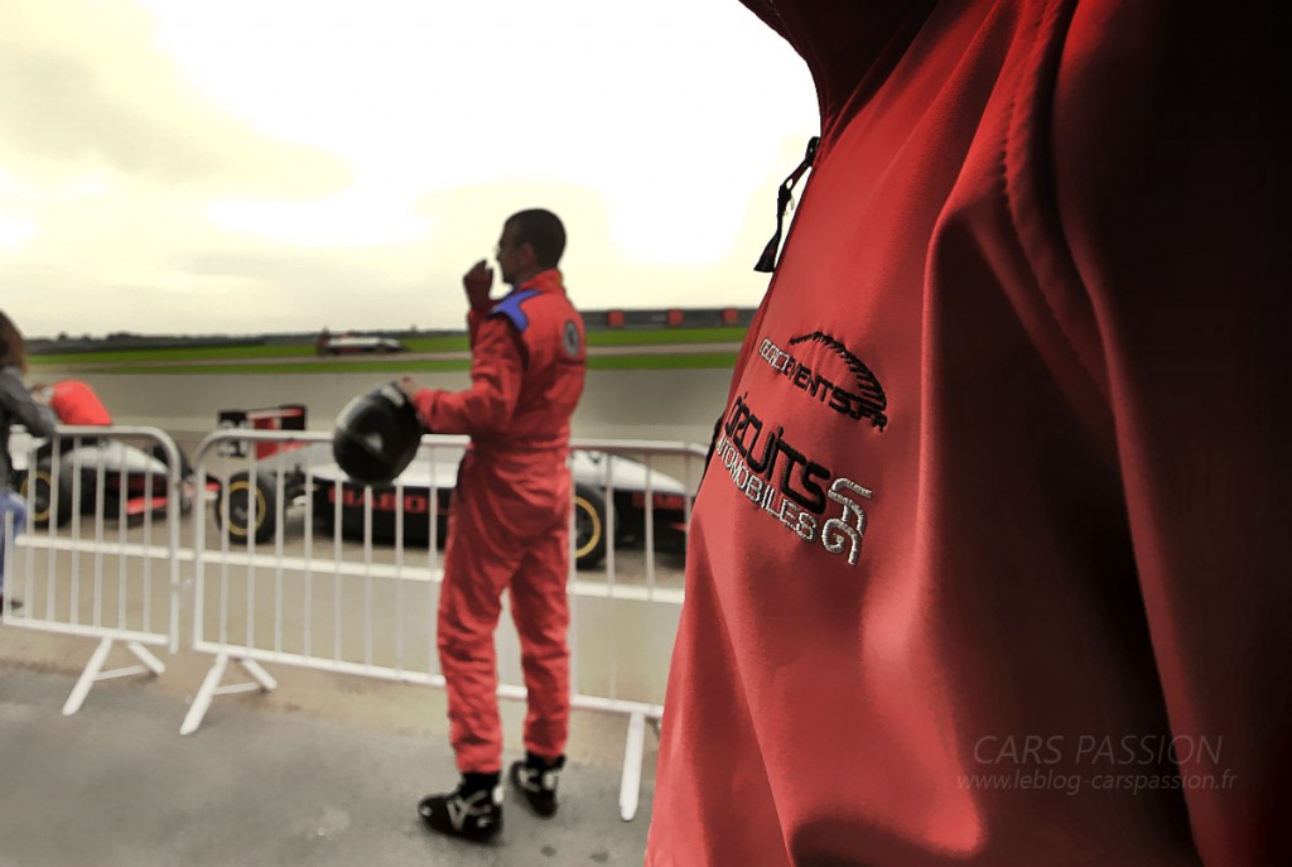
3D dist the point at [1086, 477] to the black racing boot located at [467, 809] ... 2.0 meters
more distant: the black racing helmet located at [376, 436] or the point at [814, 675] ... the black racing helmet located at [376, 436]
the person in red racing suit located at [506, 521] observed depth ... 2.4 meters
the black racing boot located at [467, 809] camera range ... 2.3 meters
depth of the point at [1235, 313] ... 0.6 meters
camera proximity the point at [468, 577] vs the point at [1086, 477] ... the point at [1086, 477]
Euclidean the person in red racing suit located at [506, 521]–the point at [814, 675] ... 1.7 meters
